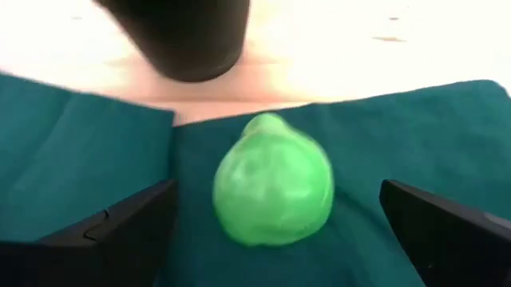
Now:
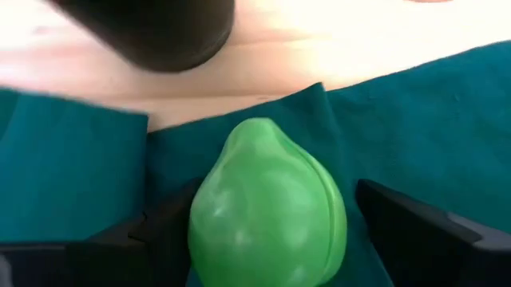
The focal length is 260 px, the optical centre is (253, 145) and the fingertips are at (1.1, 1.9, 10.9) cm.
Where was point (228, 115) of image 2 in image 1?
[240, 117]
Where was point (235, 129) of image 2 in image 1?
[251, 121]
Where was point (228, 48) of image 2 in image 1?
[238, 66]
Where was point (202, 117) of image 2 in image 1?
[218, 116]
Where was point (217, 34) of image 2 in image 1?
[232, 53]
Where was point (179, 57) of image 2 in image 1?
[201, 69]
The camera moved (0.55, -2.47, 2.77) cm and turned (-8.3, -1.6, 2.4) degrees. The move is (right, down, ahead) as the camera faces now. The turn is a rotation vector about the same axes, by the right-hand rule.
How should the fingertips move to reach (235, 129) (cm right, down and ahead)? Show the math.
Match in image 1: (251, 121)
Lens distortion: small
With the camera's turn undone = (251, 121) rotated by (8.3, 1.6, -2.4) degrees = (256, 82)
Shift in y = 82 − 129 = -47 px
Pixels from centre = 82 − 145 = -63 px
Depth = (focal length × move down − pixels from centre × move ahead) / shift = (260 × (-2.47) − (-63) × 2.77) / (-47) = (-642.2 − (-174.51)) / (-47) = -467.69 / (-47) = 10.0 cm
Right of the camera = (x − centre x) × depth / focal length = (235 − 253) × 10.0 / 260 = -0.7 cm
Down from the camera = (y − centre y) × depth / focal length = (129 − 145) × 10.0 / 260 = -0.6 cm
From the fingertips = (right, down, depth) − fingertips = (-0.7, -0.6, 10.0) − (1.1, 1.9, 10.9) = (-1.8, -2.5, -0.9) cm
Between the fingers? no
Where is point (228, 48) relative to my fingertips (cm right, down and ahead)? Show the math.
Match in image 1: (238, 66)
Lens distortion: small
With the camera's turn undone = (238, 66) rotated by (8.3, 1.6, -2.4) degrees = (240, 23)
Shift in y = 23 − 48 = -25 px
Pixels from centre = 23 − 145 = -122 px
Depth = (focal length × move down − pixels from centre × move ahead) / shift = (260 × (-2.47) − (-122) × 2.77) / (-25) = (-642.2 − (-337.94)) / (-25) = -304.26 / (-25) = 12.2 cm
Right of the camera = (x − centre x) × depth / focal length = (228 − 253) × 12.2 / 260 = -1.2 cm
Down from the camera = (y − centre y) × depth / focal length = (48 − 145) × 12.2 / 260 = -4.6 cm
From the fingertips = (right, down, depth) − fingertips = (-1.2, -4.6, 12.2) − (1.1, 1.9, 10.9) = (-2.3, -6.5, 1.3) cm
Between the fingers? no
